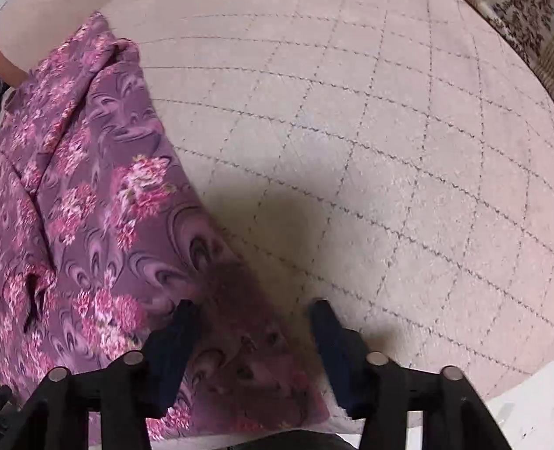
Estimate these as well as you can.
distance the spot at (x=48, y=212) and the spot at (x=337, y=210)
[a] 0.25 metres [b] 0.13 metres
a
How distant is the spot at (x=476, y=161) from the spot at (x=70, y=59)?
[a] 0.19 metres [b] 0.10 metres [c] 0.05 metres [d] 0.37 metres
d
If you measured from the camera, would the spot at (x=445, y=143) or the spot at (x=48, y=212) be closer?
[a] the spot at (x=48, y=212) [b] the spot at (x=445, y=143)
b
